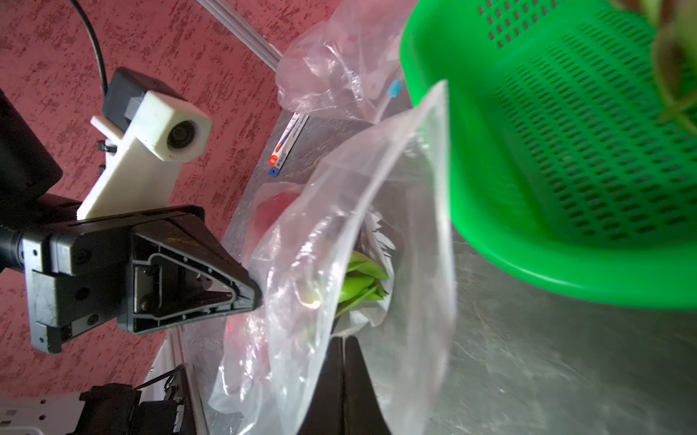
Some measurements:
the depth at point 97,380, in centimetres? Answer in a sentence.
Point 97,380 sits 60.0 cm from the camera.
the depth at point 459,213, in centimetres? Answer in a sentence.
Point 459,213 sits 12.2 cm from the camera.
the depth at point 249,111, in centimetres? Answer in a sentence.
Point 249,111 sits 72.4 cm from the camera.
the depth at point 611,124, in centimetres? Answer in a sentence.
Point 611,124 sits 16.6 cm from the camera.
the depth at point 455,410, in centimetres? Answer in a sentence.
Point 455,410 sits 17.2 cm from the camera.
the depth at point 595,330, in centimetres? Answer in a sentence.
Point 595,330 sits 14.1 cm from the camera.
